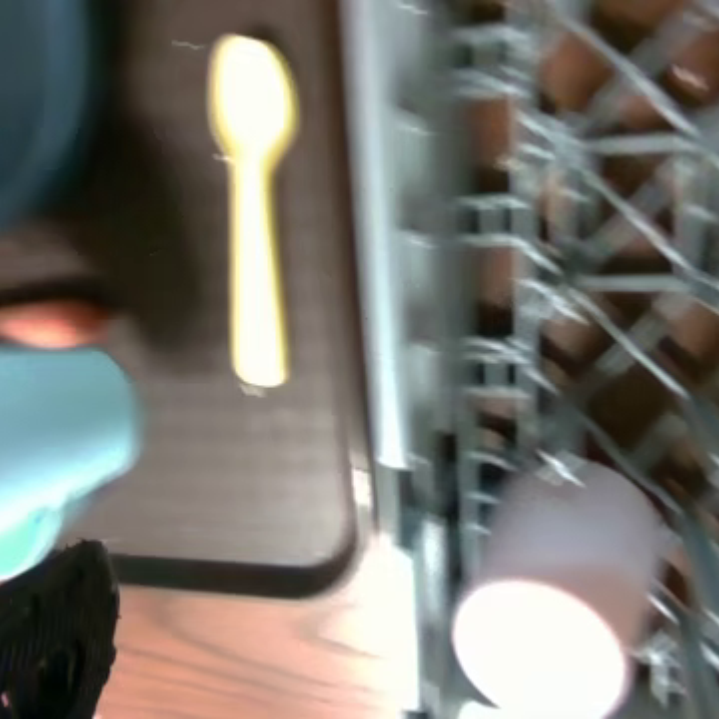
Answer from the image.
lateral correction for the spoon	left 3.0 inches
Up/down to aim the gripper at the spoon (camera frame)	up
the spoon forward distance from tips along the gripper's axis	9.5 inches
